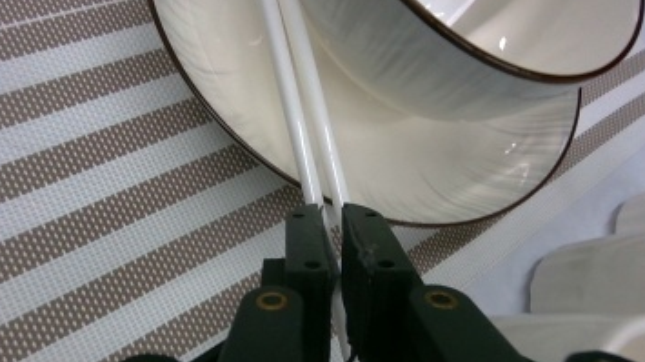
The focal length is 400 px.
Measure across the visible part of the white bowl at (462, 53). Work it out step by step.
True size ≈ 8.4 cm
Edges: (331, 55), (624, 55)
Apparent size = 624 - 331 = 293 px
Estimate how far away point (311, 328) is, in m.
0.078
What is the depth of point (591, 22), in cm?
13.2
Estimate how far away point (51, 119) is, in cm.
12.9
